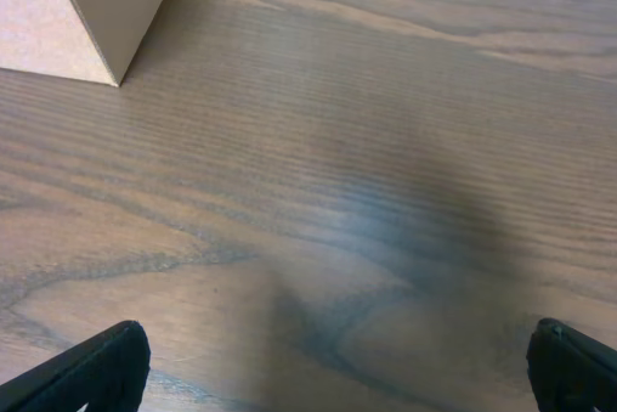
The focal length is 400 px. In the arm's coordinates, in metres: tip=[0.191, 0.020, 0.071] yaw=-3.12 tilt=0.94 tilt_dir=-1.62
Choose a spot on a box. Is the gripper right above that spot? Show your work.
Box: at (63, 33)
Where the gripper would land: (314, 385)
Gap right in the picture ≈ -0.139 m
Gap up in the picture ≈ 0.162 m
Picture right, in the arm's axes = (cos(yaw), sin(yaw)) = (cos(-3.12), sin(-3.12)) = (-1.000, -0.022)
Picture up, in the arm's axes = (-sin(yaw), cos(yaw)) = (0.022, -1.000)
Move = gap right × picture right + gap up × picture up = -0.139 × (-1.000, -0.022) + 0.162 × (0.022, -1.000) = (0.143, -0.159) m
Target = tip + move = (0.191, 0.020) + (0.143, -0.159) = (0.334, -0.139) m
Length of the move = √(0.143² + (-0.159)²) = 0.214 m
Lined up (within 0.02 m)? 0.214 ≥ 0.02, so no
